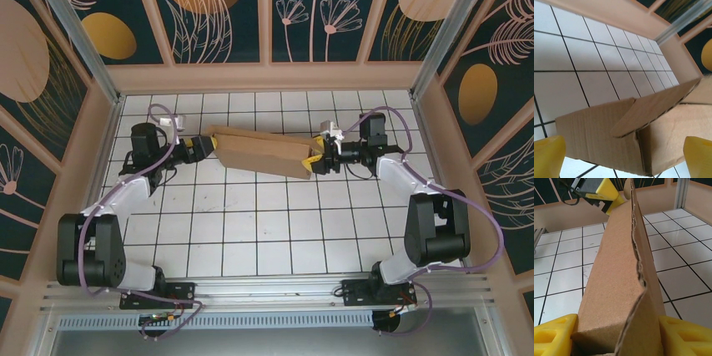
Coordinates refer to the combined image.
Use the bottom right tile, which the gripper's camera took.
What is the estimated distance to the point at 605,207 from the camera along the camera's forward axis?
294 mm

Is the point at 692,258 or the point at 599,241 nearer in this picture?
the point at 692,258

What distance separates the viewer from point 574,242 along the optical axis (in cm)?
58.4

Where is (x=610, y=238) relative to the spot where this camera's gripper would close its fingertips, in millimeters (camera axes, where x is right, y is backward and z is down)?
(-11, -65, -66)

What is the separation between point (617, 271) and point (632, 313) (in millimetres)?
40

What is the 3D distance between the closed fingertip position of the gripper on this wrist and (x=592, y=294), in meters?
0.024

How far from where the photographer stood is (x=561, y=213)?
0.707 m

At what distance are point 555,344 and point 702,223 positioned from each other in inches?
26.66

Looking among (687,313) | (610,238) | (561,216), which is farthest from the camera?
(561,216)

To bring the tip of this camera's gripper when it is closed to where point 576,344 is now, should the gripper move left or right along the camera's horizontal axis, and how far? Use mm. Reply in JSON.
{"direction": "left", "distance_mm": 21}

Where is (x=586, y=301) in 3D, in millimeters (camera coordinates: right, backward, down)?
(-23, -92, 22)

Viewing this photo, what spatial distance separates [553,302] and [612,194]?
0.287 m

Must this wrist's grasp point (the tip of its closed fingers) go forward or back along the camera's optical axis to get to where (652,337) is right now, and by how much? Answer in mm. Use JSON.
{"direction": "back", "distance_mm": 22}

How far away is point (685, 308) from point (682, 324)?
27.1cm

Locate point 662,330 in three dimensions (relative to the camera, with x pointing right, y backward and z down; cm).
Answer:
(2.1, -8.0, 3.4)

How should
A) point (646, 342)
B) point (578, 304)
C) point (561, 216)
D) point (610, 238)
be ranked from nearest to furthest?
point (646, 342) → point (610, 238) → point (578, 304) → point (561, 216)

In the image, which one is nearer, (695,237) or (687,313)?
(687,313)

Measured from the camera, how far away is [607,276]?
10.3 cm

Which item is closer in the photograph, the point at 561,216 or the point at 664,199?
the point at 561,216

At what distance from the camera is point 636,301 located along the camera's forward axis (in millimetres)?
72

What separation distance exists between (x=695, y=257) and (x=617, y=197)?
0.302 m

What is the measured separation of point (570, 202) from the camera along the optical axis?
686mm

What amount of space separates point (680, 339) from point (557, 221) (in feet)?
2.615

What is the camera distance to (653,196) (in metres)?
0.752

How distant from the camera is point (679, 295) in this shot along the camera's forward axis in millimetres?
346

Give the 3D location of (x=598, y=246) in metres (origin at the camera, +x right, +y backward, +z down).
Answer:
(-0.092, -0.542, -0.075)

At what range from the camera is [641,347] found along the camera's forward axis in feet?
0.208
